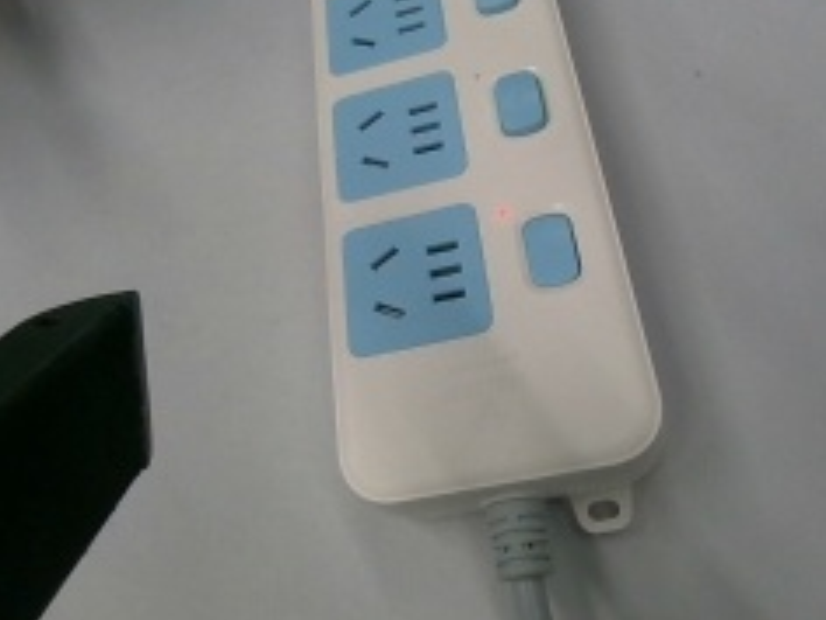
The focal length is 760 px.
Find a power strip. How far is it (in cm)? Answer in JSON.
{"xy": [498, 394], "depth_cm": 16.3}
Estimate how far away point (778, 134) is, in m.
0.204
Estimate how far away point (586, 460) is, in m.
0.153
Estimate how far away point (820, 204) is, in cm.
19.3
